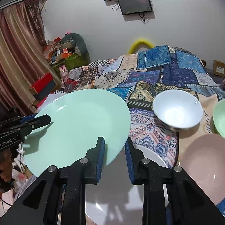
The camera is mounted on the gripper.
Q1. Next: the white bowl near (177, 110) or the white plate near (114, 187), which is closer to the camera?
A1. white plate

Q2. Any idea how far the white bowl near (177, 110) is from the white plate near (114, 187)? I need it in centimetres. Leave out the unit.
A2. 27.0

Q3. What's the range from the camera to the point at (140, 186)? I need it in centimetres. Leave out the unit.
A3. 17.8

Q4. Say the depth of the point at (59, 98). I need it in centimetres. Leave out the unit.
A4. 20.1

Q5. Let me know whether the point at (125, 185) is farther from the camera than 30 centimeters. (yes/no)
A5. No.

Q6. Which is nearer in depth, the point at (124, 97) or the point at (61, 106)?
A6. point at (61, 106)

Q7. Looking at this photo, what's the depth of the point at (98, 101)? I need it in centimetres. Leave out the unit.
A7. 17.4

